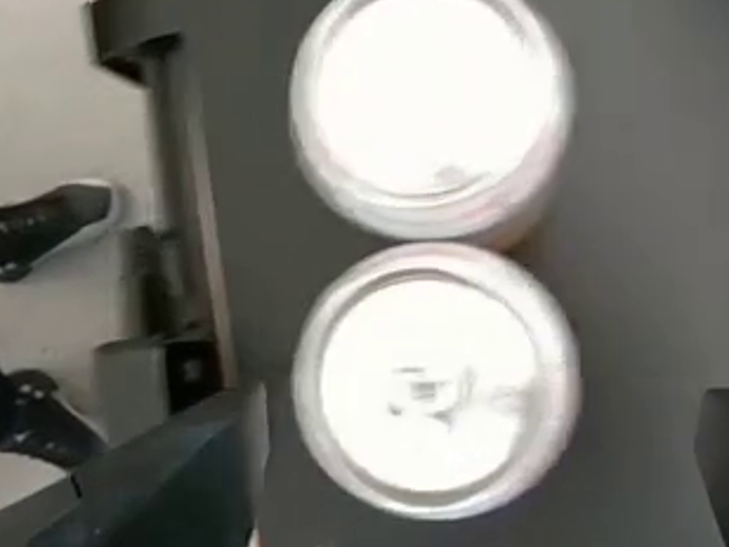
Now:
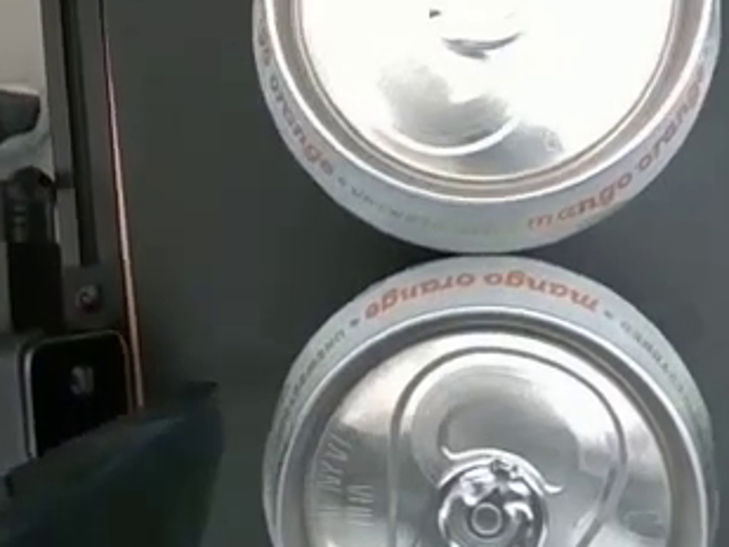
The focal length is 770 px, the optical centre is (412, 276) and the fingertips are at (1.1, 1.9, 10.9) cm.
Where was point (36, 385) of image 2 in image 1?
[168, 368]
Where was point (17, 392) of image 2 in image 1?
[154, 373]
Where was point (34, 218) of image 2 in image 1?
[152, 259]
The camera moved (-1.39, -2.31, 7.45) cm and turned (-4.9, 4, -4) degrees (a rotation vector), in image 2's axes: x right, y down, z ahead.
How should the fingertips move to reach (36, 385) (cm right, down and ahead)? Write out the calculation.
In image 1: (168, 368)
Lens distortion: small
With the camera's turn undone = (168, 368) rotated by (4.9, -4, 4) degrees = (105, 284)
Parallax in y = 284 - 385 = -101 px
Pixels from centre = 284 - 276 = 8 px
Depth = (focal length * move down - pixels from centre * move ahead) / parallax = (770 * (-2.31) - 8 * 7.45) / (-101) = (-1778.7 - 59.6) / (-101) = -1838.3 / (-101) = 18.2 cm
Right of the camera = (x - centre x) * depth / focal length = (36 - 412) * 18.2 / 770 = -8.9 cm
Down from the camera = (y - centre y) * depth / focal length = (385 - 276) * 18.2 / 770 = 2.6 cm
Offset = (right, down, depth) - fingertips = (-8.9, 2.6, 18.2) - (1.1, 1.9, 10.9) = (-10.0, 0.7, 7.3) cm
Between the fingers? no
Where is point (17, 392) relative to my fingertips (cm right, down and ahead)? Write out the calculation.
In image 1: (154, 373)
Lens distortion: small
With the camera's turn undone = (154, 373) rotated by (4.9, -4, 4) degrees = (90, 288)
Parallax in y = 288 - 392 = -104 px
Pixels from centre = 288 - 276 = 12 px
Depth = (focal length * move down - pixels from centre * move ahead) / parallax = (770 * (-2.31) - 12 * 7.45) / (-104) = (-1778.7 - 89.4) / (-104) = -1868.1 / (-104) = 18.0 cm
Right of the camera = (x - centre x) * depth / focal length = (17 - 412) * 18.0 / 770 = -9.2 cm
Down from the camera = (y - centre y) * depth / focal length = (392 - 276) * 18.0 / 770 = 2.7 cm
Offset = (right, down, depth) - fingertips = (-9.2, 2.7, 18.0) - (1.1, 1.9, 10.9) = (-10.3, 0.8, 7.1) cm
Between the fingers? no
